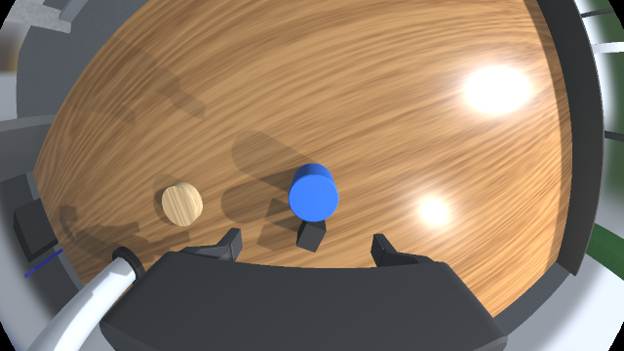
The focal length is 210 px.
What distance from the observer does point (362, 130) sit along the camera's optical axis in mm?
256

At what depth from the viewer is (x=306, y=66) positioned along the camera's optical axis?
23.7cm

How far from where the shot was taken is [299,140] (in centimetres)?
25.9

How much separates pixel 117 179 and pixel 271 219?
0.964 ft

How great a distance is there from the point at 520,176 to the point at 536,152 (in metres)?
0.077

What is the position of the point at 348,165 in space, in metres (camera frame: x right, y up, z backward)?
(0.046, 0.013, -0.267)

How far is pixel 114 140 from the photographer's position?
0.829ft

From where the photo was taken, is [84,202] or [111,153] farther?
[84,202]

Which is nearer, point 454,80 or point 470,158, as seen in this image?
point 454,80

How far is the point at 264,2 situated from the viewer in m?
0.214

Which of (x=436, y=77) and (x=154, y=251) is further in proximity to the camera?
(x=154, y=251)

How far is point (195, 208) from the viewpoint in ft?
0.842

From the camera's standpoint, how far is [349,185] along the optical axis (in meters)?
0.273

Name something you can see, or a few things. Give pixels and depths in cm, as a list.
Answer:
- block [310,235]: 24.8 cm
- cylinder [313,193]: 21.0 cm

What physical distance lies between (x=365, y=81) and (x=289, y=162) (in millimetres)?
139

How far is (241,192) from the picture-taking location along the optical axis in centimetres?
27.4

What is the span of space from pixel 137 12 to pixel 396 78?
0.434m

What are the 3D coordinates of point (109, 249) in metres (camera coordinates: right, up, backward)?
(-0.452, -0.164, -0.306)
